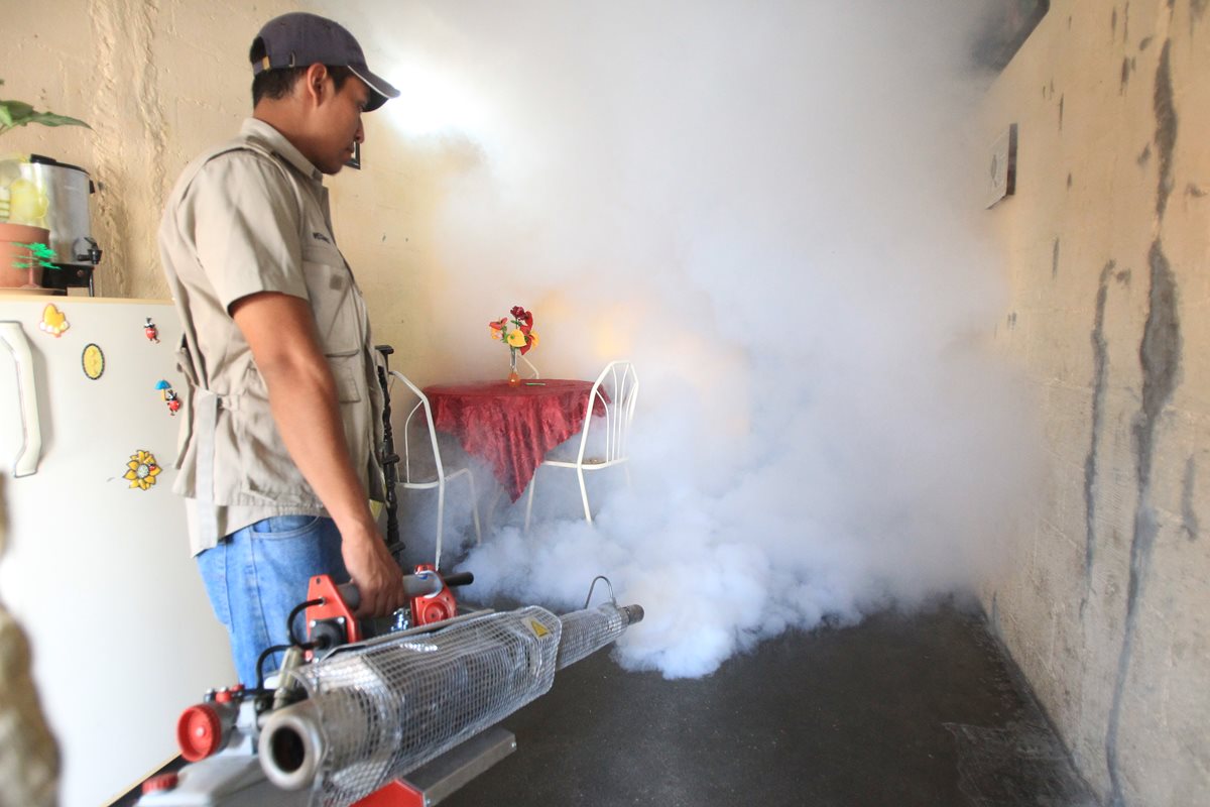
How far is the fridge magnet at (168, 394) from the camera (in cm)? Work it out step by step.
Opposite edges: (159, 380), (178, 411)
True size ≈ 9.3 cm
Size in pixels = √((178 − 159)² + (411 − 380)²) = 36 px
Focal length ≈ 640 px
Distance from the camera = focal length × true size / size in pixels = 640 × 9.3 / 36 = 165.3 cm
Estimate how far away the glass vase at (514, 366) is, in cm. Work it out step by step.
Opposite edges: (514, 348), (514, 385)
True size ≈ 20.4 cm
Size in pixels = 385 − 348 = 37 px
Distance from the camera = focal length × true size / size in pixels = 640 × 20.4 / 37 = 352.9 cm
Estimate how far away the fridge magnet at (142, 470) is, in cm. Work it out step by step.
Opposite edges: (142, 449), (142, 490)
True size ≈ 9.9 cm
Size in pixels = 490 − 449 = 41 px
Distance from the camera = focal length × true size / size in pixels = 640 × 9.9 / 41 = 154.5 cm
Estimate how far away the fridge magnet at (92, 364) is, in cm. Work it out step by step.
Opposite edges: (92, 342), (95, 380)
True size ≈ 8.6 cm
Size in pixels = √((95 − 92)² + (380 − 342)²) = 38 px
Distance from the camera = focal length × true size / size in pixels = 640 × 8.6 / 38 = 144.8 cm
